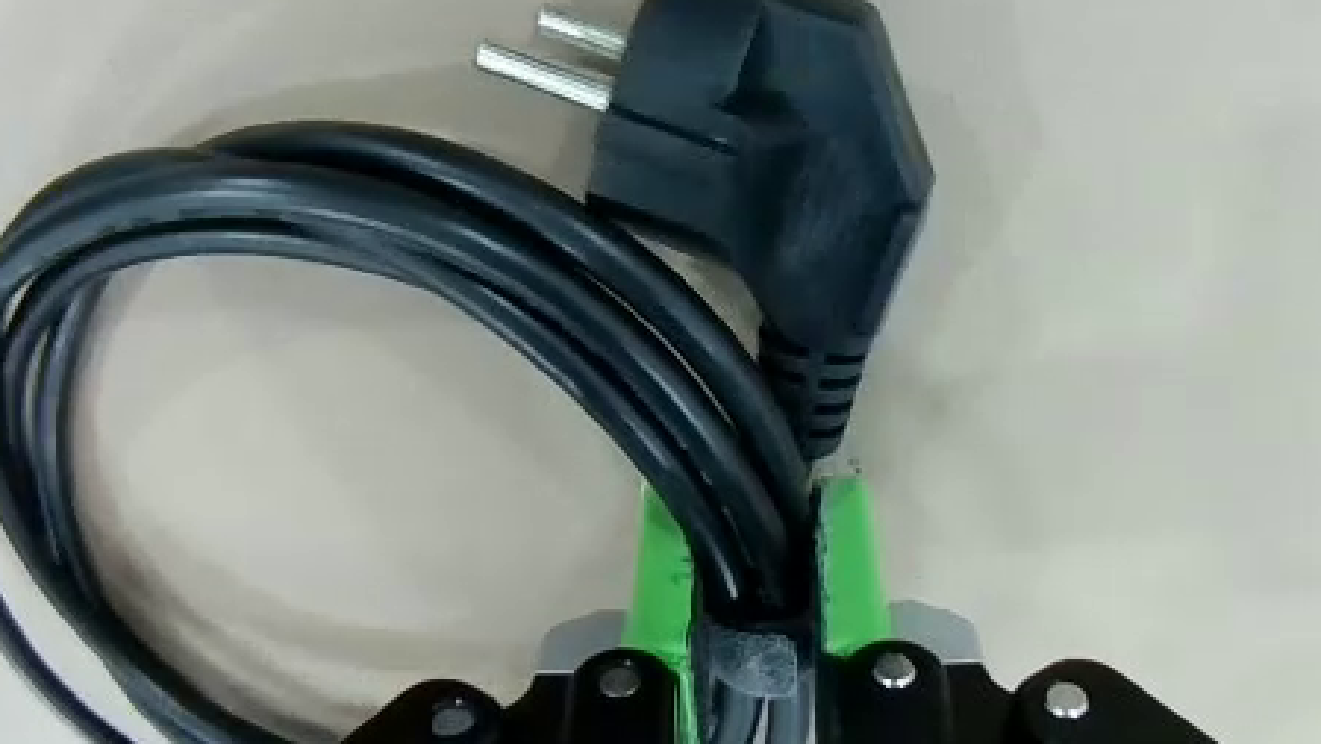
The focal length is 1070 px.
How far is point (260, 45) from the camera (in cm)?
13.8
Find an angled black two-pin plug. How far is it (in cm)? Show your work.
Location: (757, 136)
Edge pixels: (664, 242), (890, 48)
Span in pixels = sqrt((890 - 664)^2 + (242 - 48)^2) = 298 px
Real span: about 3.4 cm
Depth = focal length * real span / span in pixels = 1070 * 3.4 / 298 = 12.2 cm
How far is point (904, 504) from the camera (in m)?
0.17
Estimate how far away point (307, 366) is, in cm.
15.5
